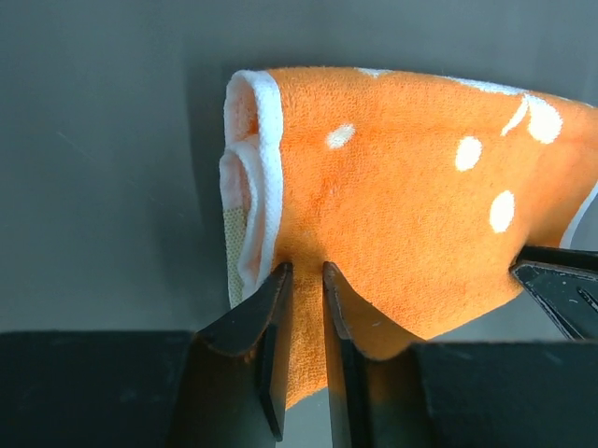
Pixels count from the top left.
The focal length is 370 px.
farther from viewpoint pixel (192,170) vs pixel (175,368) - pixel (192,170)
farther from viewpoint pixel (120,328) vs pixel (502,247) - pixel (502,247)
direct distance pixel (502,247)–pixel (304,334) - 143 mm
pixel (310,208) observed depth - 132 mm
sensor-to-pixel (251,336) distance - 76 mm
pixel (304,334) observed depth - 143 mm
